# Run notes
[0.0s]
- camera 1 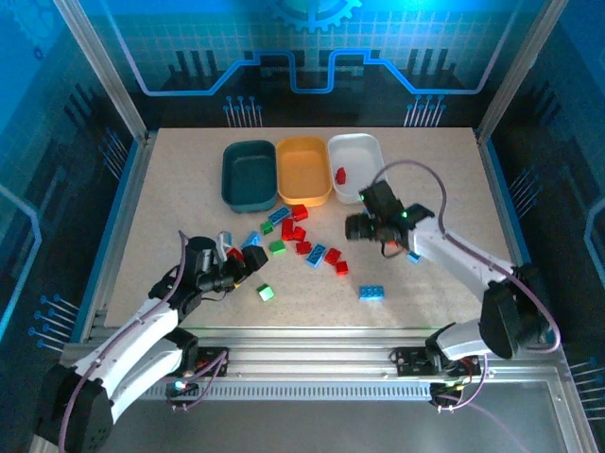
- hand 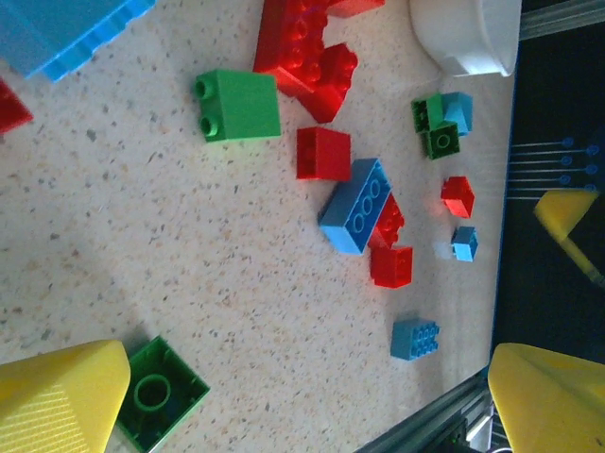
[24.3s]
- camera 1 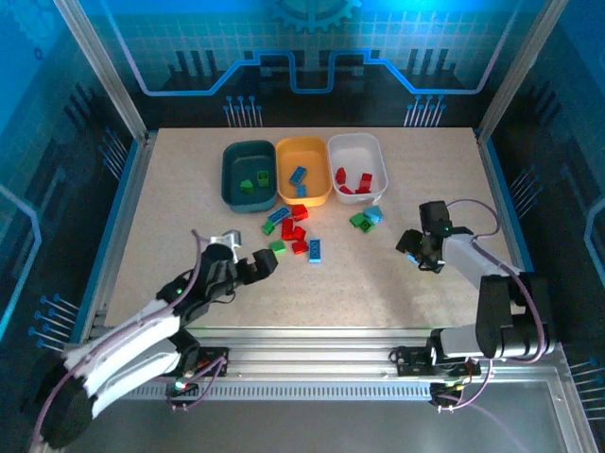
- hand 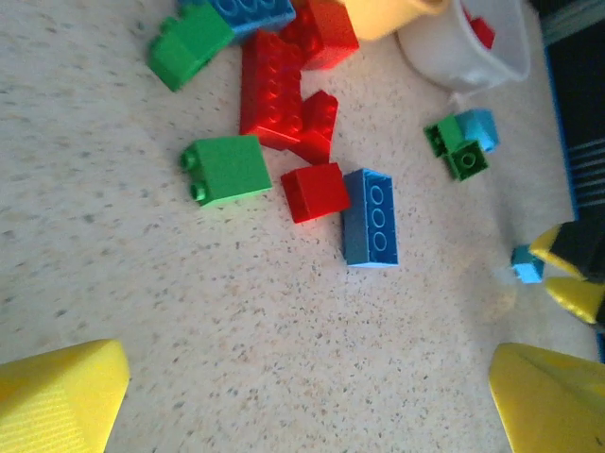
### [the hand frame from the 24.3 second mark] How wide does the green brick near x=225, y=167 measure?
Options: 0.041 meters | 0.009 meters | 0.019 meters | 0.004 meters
0.041 meters

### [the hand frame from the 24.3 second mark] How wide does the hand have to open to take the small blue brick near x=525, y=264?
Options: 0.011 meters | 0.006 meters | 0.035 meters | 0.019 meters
0.035 meters

